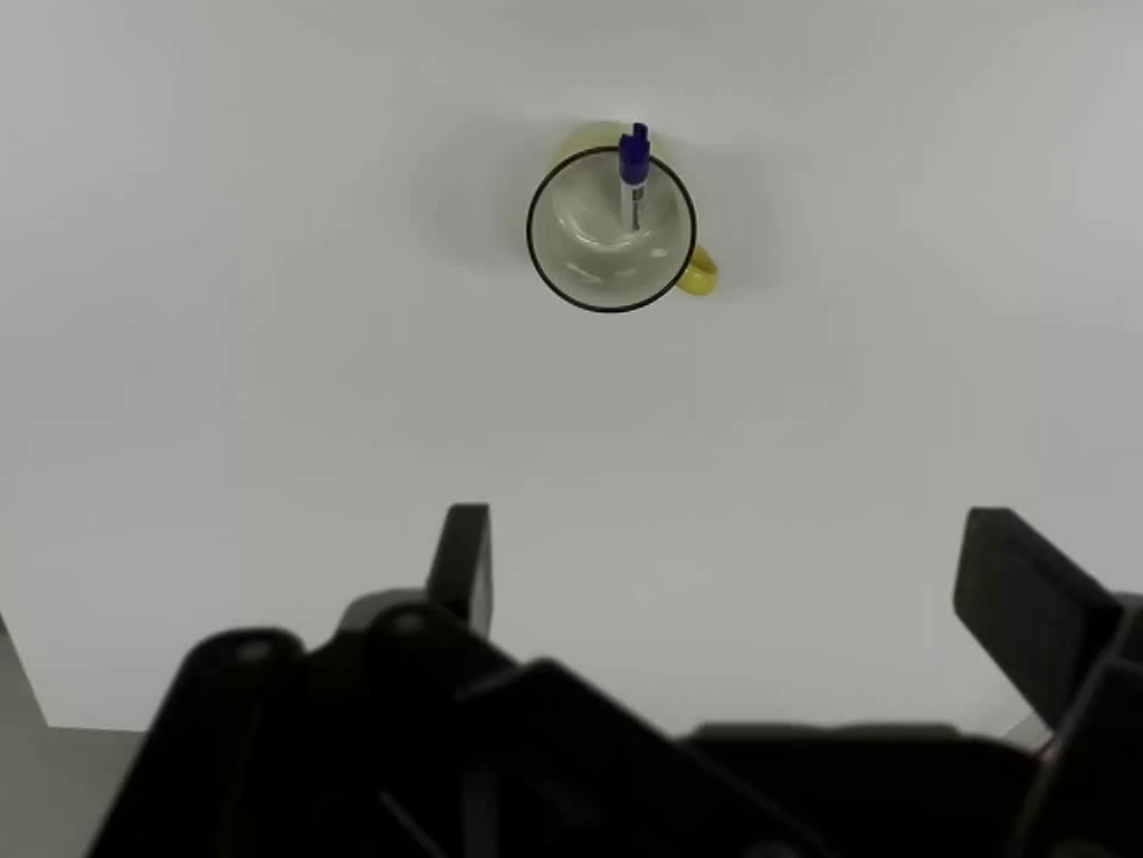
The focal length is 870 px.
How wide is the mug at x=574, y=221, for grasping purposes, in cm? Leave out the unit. 9.9
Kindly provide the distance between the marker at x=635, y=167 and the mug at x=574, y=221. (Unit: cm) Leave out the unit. 10.7
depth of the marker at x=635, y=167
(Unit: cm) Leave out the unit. 44.6
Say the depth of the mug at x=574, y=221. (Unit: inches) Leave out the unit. 21.6
